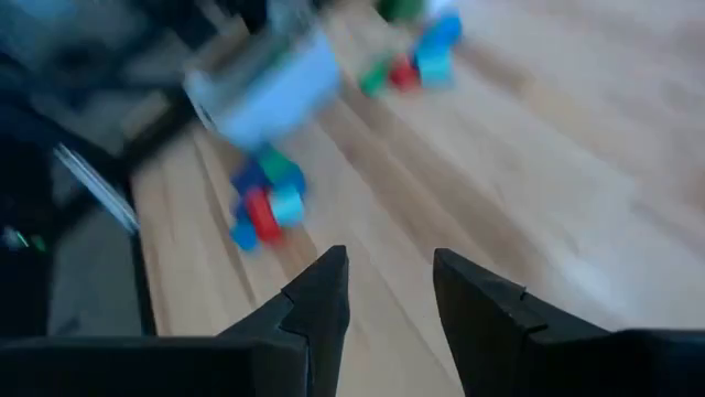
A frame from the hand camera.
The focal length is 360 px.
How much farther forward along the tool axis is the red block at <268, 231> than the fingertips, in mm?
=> Estimated 271 millimeters.
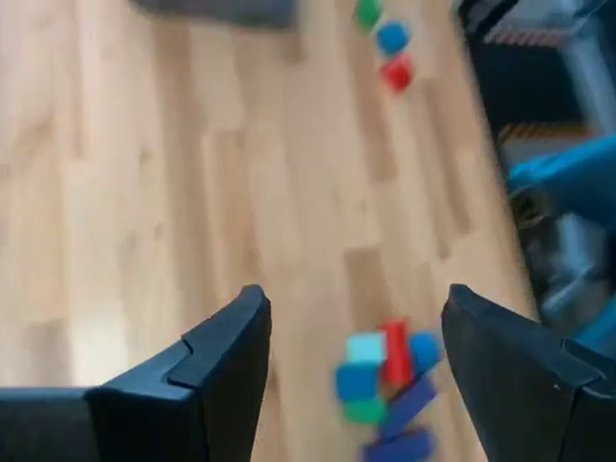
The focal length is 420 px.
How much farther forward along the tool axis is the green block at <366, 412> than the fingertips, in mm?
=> Estimated 209 millimeters.
